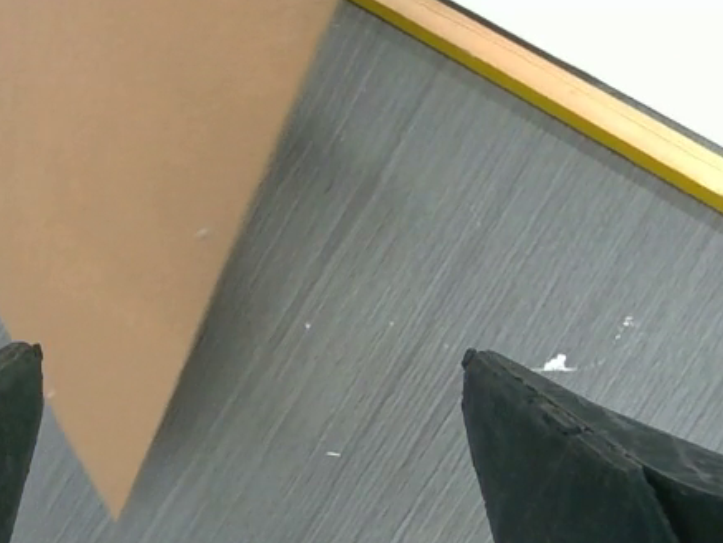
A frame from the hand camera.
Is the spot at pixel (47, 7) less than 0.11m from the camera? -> no
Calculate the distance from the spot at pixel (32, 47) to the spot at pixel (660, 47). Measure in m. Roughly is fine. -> Estimated: 0.29m.
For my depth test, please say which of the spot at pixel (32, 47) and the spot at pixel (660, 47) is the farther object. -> The spot at pixel (660, 47) is the farther one.
